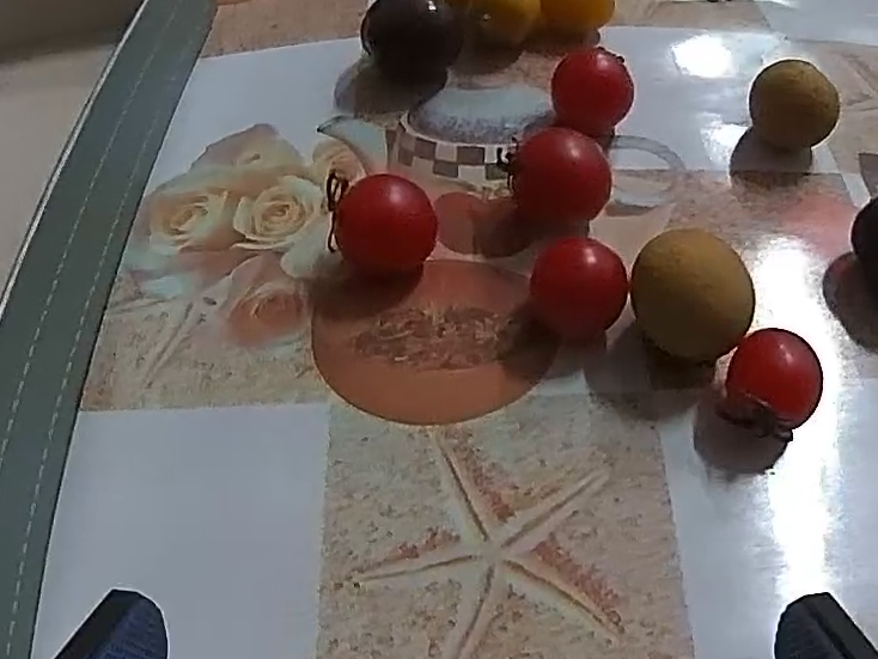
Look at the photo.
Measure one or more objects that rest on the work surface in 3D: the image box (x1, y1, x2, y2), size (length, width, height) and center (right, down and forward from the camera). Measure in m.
- red cherry tomato: [721, 329, 823, 433], [0.019, 0.017, 0.016], [0.065, 0.011, 0.135] m
- brown round fruit: [630, 228, 755, 364], [0.023, 0.021, 0.023], [0.050, -0.005, 0.143] m
- red cherry tomato: [529, 236, 629, 341], [0.018, 0.016, 0.018], [0.028, -0.007, 0.149] m
- red cherry tomato: [333, 173, 438, 275], [0.020, 0.017, 0.020], [-0.011, -0.020, 0.160] m
- red cherry tomato: [512, 127, 612, 225], [0.020, 0.016, 0.022], [0.027, -0.031, 0.164] m

